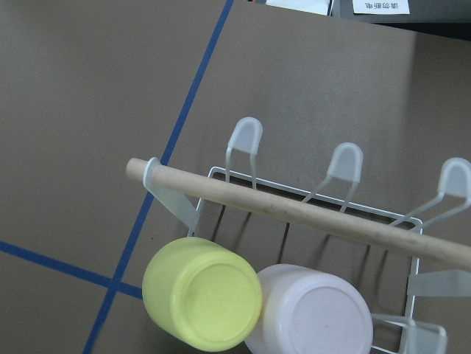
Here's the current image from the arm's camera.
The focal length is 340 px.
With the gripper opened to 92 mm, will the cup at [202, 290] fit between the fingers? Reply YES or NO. YES.
